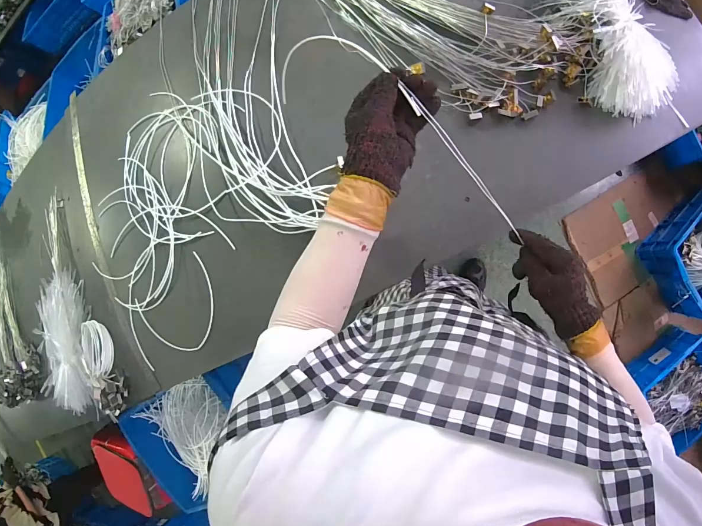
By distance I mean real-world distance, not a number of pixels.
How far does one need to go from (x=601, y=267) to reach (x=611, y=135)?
0.832 metres

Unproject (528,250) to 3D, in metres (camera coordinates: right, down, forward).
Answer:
(0.223, -0.014, 0.418)

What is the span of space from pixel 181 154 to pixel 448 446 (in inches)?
31.92

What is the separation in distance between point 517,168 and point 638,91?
30.9 cm

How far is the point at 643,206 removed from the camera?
3.831 feet

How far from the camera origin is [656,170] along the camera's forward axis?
1112mm

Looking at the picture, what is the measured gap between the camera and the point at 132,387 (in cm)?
76.2

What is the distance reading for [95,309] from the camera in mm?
791

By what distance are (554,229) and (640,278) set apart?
461mm

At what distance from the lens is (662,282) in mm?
1044

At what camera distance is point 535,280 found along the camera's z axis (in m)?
0.401

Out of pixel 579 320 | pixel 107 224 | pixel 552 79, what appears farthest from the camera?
pixel 107 224

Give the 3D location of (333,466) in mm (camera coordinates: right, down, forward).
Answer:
(-15, 122, 194)

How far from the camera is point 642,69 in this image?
431 mm

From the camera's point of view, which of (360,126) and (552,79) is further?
(552,79)

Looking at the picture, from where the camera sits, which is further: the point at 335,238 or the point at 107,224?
the point at 107,224

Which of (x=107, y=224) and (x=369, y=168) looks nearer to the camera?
(x=369, y=168)

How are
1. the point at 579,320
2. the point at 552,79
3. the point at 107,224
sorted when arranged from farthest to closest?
the point at 107,224 → the point at 552,79 → the point at 579,320

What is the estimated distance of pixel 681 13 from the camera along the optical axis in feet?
1.481

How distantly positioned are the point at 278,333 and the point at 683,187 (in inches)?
64.07

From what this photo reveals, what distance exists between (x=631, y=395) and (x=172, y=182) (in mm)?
941

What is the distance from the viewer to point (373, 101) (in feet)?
1.214

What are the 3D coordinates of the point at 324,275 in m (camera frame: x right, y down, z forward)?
(-0.029, 0.014, 0.388)
